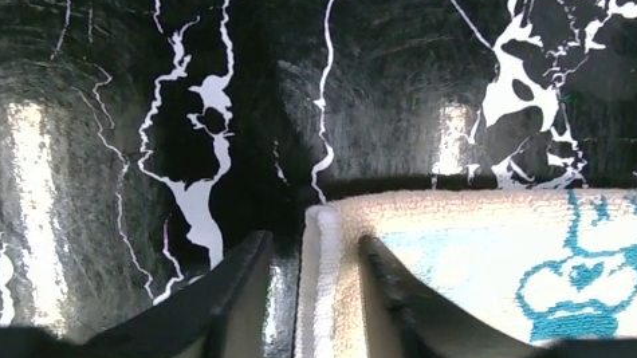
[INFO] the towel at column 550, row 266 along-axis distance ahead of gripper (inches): 0.4
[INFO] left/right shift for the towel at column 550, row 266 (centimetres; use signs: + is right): 7.8
